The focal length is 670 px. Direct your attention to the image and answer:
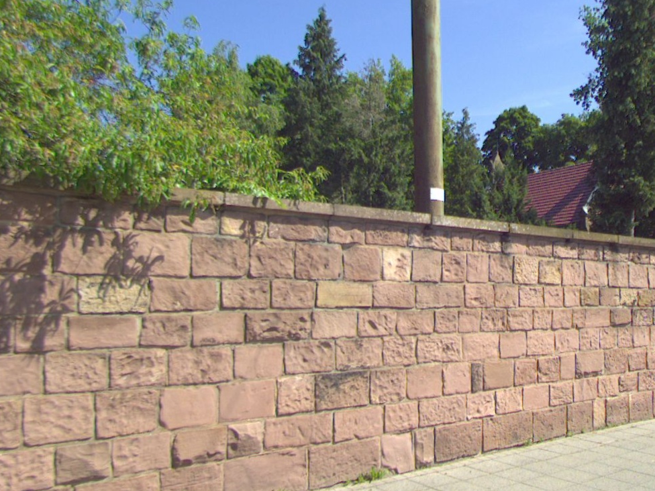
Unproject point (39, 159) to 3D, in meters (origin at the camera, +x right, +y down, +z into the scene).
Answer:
(-1.44, -0.41, 3.72)

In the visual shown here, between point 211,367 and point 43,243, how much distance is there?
115 cm

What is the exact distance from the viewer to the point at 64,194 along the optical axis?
3.95m

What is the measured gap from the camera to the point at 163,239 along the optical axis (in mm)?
4197

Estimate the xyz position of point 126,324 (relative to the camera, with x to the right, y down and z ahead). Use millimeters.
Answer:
(-1135, 444, 4045)

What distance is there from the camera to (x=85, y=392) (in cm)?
392

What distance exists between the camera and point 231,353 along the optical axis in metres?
4.37

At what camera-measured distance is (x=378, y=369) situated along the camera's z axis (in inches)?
194

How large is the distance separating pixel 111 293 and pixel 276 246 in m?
1.07

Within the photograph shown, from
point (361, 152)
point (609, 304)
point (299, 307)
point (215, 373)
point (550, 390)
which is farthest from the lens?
point (361, 152)

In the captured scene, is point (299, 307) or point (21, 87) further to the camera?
point (299, 307)

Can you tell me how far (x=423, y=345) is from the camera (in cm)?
519

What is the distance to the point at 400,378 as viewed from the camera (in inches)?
197

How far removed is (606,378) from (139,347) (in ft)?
15.0

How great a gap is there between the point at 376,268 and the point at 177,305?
1.50 m

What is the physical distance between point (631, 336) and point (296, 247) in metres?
4.09

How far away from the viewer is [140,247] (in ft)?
13.5

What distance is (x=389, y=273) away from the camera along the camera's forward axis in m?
5.06

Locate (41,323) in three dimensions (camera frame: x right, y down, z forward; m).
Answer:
(-1.50, 0.41, 3.84)

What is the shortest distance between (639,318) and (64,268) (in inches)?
220

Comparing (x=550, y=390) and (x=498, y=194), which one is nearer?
(x=550, y=390)

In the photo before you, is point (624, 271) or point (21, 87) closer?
point (21, 87)

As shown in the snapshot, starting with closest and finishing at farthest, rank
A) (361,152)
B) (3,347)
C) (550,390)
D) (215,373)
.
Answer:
(3,347)
(215,373)
(550,390)
(361,152)
